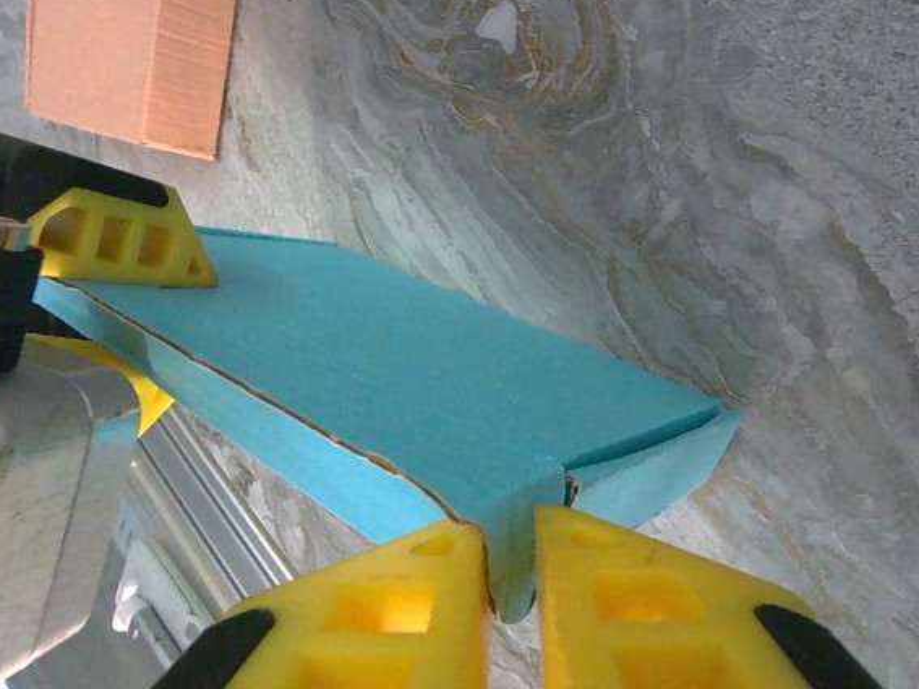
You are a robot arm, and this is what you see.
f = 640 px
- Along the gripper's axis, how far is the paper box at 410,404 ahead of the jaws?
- 0.033m
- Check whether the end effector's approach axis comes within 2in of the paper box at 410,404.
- Yes
